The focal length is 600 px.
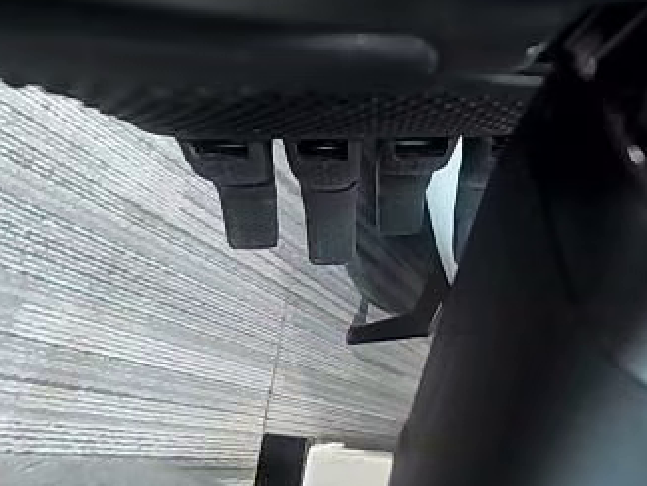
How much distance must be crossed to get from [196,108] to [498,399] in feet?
0.18

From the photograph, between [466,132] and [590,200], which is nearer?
[590,200]

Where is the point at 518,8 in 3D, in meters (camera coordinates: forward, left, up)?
(0.057, -0.020, 0.024)

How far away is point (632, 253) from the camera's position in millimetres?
60

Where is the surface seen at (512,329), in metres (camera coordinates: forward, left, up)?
(0.074, -0.024, -0.011)

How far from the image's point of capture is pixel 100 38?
66 millimetres

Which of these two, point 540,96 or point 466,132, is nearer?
point 540,96

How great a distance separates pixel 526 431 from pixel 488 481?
0.01m

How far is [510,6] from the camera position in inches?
2.25

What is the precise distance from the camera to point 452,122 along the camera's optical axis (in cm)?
8.8

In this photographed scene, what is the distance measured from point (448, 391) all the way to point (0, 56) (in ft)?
0.23

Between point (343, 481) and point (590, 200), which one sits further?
point (343, 481)

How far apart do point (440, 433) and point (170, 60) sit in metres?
0.06

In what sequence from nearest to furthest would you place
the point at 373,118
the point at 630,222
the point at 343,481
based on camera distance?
1. the point at 630,222
2. the point at 373,118
3. the point at 343,481

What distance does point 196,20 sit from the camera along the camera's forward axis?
6.3 centimetres

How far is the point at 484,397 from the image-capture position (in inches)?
3.14

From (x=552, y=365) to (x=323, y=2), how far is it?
4.9 centimetres

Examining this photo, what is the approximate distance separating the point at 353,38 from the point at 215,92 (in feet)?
0.07

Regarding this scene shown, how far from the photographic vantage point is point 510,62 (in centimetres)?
6.7

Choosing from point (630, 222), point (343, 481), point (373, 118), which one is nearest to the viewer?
point (630, 222)

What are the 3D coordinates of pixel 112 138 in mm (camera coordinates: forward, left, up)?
(456, 154, 77)

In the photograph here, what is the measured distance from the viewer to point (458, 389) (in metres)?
0.08

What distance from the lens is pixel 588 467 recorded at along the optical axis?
70 millimetres
